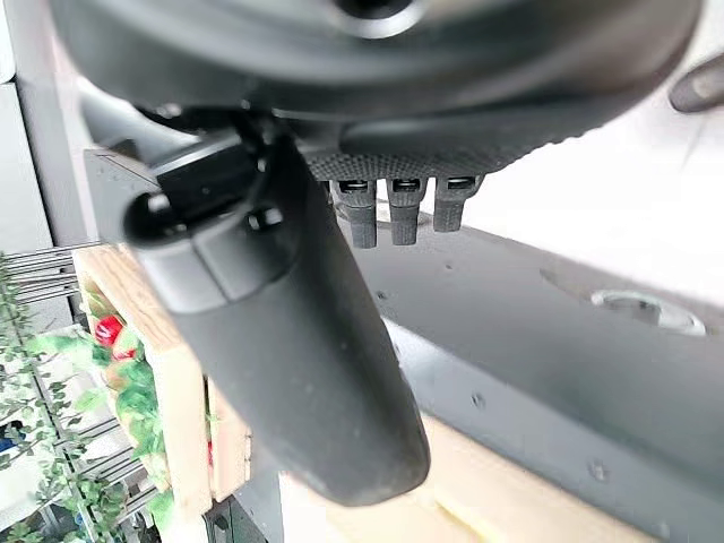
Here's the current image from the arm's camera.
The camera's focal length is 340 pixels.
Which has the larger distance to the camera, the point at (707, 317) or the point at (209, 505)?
The point at (209, 505).
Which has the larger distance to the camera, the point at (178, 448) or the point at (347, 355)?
The point at (178, 448).
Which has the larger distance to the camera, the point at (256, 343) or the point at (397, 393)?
The point at (397, 393).
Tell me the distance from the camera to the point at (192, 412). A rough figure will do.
49 cm.
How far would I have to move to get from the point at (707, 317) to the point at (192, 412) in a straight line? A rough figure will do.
77 cm.
